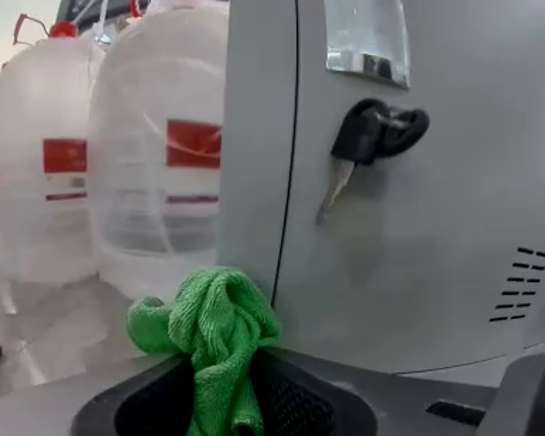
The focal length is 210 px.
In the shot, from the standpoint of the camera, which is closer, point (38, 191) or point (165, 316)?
point (165, 316)

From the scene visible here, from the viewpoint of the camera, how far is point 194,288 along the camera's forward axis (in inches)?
3.50

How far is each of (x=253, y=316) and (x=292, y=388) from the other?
39 mm

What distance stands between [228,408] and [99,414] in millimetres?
68

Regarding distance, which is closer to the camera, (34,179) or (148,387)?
(148,387)

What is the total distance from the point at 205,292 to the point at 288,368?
49 mm

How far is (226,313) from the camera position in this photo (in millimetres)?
90

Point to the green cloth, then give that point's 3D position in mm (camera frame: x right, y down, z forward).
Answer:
[219,378], at (-20, 72, 77)

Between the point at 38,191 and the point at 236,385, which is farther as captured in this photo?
the point at 38,191

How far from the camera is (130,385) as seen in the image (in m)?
0.046

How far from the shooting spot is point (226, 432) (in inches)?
2.99

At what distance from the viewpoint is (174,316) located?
82mm

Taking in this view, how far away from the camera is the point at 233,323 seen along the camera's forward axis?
0.091 meters

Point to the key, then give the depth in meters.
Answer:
[367,146], 0.098 meters

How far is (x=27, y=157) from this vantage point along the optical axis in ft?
0.664

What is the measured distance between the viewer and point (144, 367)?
0.060m

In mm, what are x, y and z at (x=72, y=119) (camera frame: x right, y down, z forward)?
(-318, -184, 246)

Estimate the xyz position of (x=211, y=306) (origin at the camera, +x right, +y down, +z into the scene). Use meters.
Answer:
(-0.027, 0.040, 0.088)

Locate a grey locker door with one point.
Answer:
(421, 167)
